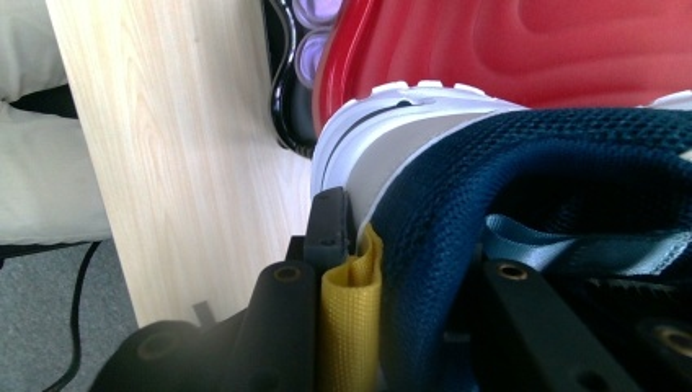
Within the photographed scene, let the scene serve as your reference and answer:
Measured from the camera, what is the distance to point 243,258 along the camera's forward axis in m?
0.53

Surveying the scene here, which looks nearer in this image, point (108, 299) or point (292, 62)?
point (292, 62)

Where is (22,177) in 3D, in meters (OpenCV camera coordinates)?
(-0.443, -0.025, 0.482)

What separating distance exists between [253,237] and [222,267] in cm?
6.2

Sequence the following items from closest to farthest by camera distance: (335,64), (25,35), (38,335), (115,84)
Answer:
(335,64), (115,84), (25,35), (38,335)

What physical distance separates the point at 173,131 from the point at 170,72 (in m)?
0.07

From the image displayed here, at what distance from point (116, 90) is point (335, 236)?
46.9 centimetres

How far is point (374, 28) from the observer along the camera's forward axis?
20.4 centimetres

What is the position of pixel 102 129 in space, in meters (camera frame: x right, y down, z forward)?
(-0.302, -0.081, 0.438)

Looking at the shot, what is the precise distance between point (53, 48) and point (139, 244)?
312mm

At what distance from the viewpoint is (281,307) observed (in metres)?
0.06

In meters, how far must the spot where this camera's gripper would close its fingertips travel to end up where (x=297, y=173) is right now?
0.42

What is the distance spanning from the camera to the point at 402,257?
0.07 meters

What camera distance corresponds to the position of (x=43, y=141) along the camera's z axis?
504 mm

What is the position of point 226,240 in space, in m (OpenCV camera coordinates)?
(-0.173, 0.066, 0.514)

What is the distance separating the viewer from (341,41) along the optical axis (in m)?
0.20

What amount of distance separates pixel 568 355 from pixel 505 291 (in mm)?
15

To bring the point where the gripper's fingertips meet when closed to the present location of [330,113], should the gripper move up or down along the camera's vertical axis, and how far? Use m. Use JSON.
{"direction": "up", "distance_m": 0.052}

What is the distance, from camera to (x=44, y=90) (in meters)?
0.57

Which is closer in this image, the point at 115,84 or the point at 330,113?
the point at 330,113

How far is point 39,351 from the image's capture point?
104.9cm

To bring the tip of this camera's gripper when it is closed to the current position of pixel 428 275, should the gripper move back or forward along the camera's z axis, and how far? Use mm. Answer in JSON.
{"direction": "back", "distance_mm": 41}

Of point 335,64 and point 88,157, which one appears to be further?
point 88,157

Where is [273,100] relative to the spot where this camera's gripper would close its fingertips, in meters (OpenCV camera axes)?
(-0.089, -0.112, 0.280)

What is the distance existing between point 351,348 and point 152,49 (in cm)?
48.6

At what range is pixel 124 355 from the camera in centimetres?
5.6

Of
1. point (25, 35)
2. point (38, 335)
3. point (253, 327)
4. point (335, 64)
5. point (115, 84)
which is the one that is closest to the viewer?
point (253, 327)
